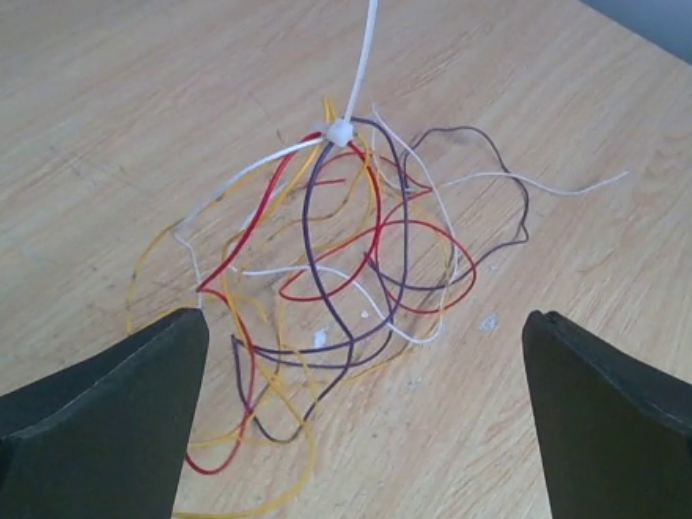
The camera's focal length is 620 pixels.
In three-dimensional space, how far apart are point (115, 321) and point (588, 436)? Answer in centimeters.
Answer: 31.4 centimetres
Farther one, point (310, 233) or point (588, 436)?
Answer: Point (310, 233)
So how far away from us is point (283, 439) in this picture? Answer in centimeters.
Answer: 34.3 centimetres
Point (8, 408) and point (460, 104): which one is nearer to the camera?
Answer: Point (8, 408)
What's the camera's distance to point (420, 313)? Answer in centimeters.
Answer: 40.6 centimetres
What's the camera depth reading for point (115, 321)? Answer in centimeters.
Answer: 36.2 centimetres
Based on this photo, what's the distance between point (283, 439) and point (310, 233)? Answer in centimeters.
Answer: 14.4 centimetres
